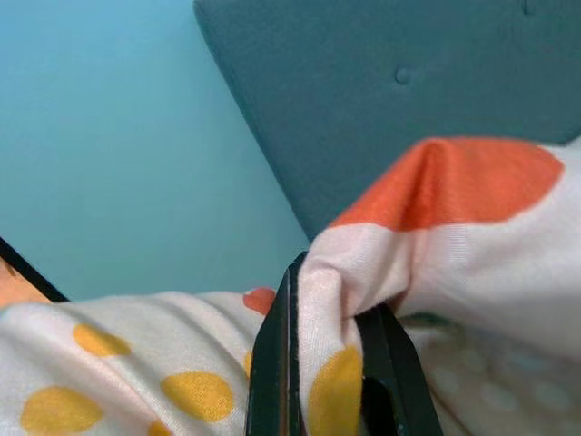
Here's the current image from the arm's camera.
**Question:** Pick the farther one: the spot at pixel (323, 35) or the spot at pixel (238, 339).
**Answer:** spot at pixel (323, 35)

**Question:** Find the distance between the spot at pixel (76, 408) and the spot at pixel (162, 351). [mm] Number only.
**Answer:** 20

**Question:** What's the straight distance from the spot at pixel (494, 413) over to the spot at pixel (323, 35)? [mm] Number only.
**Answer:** 513

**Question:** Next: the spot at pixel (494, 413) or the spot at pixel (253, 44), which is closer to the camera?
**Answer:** spot at pixel (494, 413)

